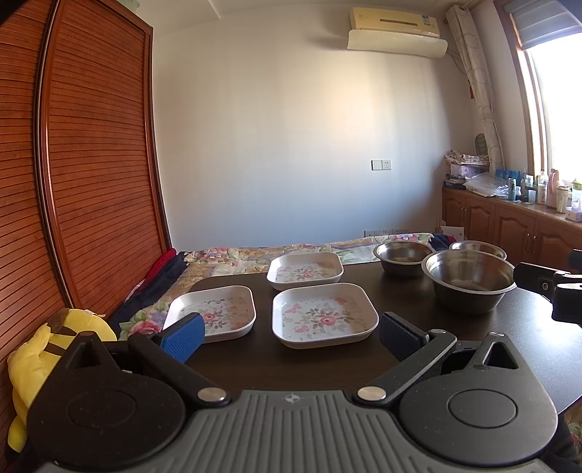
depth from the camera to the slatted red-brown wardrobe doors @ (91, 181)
About 74.3cm
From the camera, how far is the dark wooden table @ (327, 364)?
About 30.6cm
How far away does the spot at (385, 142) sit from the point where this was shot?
About 202.4cm
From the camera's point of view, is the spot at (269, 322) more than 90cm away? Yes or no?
No
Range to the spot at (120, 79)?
About 81.9cm
